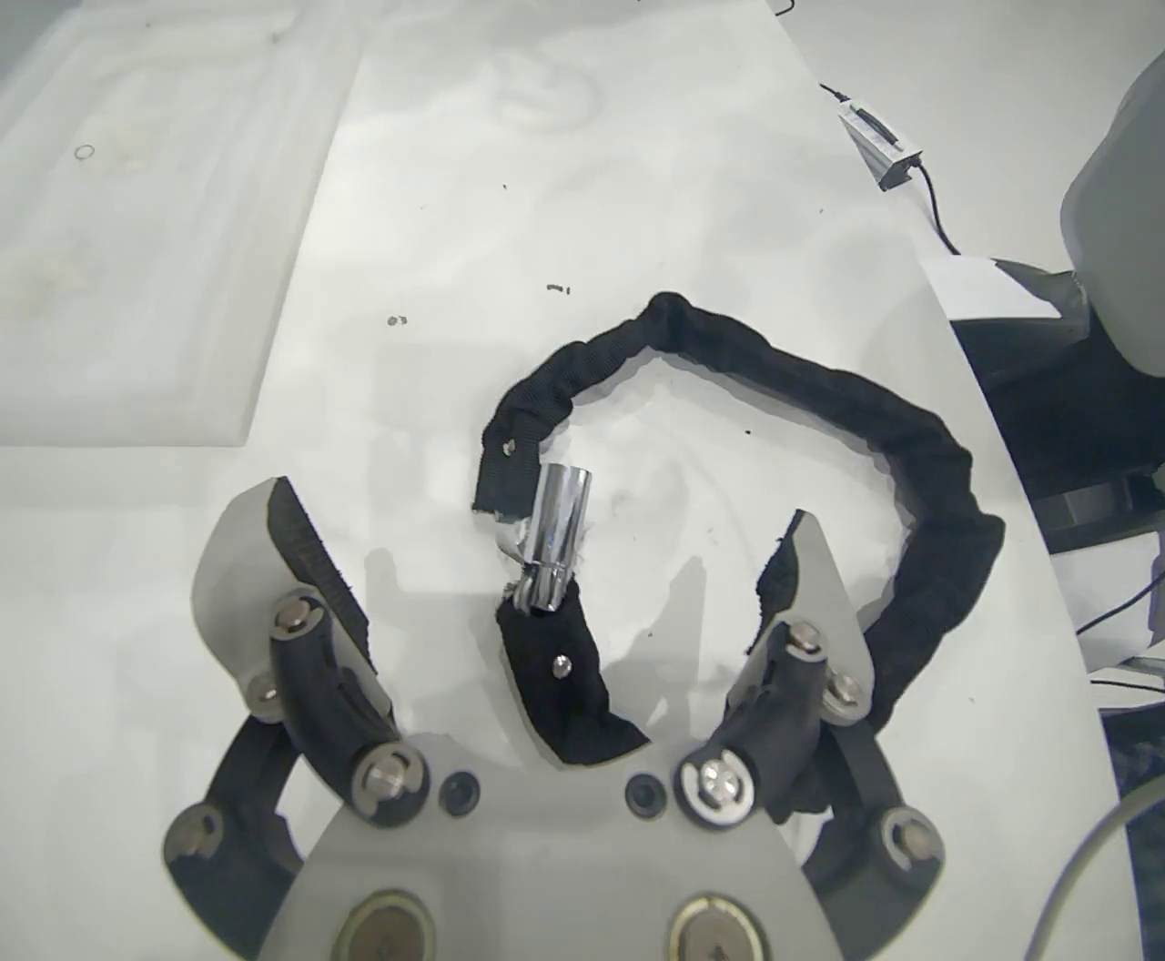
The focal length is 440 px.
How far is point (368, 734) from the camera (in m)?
0.07
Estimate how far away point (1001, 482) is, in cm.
19.4
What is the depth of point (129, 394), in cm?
15.6
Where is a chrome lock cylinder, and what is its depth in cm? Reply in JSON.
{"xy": [557, 531], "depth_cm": 14.6}
